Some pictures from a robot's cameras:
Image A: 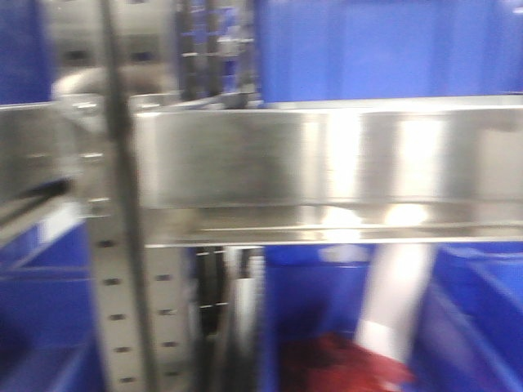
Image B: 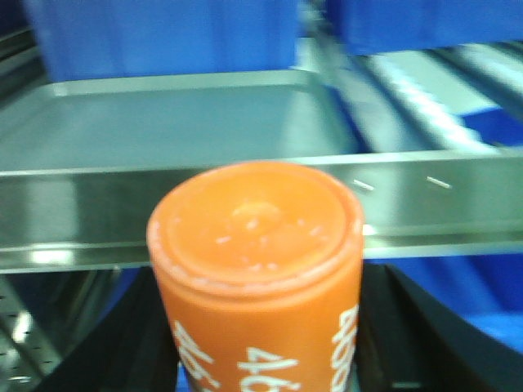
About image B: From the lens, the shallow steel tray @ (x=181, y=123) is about 43.6 cm away.
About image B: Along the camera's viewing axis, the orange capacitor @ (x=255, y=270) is 7.3 cm out.
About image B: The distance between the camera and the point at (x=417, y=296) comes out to 8.7 cm.
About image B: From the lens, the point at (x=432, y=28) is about 65.8 cm away.
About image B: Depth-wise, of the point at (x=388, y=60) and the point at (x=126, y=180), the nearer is the point at (x=126, y=180).
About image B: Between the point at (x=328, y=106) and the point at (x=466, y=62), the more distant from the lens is the point at (x=466, y=62).
